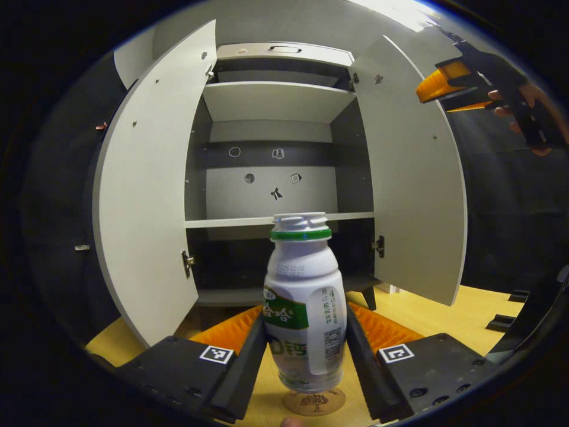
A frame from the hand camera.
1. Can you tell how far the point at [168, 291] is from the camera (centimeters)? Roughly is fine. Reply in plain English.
It's 27 centimeters away.
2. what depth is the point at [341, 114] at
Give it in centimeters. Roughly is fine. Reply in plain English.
Depth: 64 centimeters.
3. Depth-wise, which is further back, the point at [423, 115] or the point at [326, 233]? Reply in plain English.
It's the point at [423, 115].
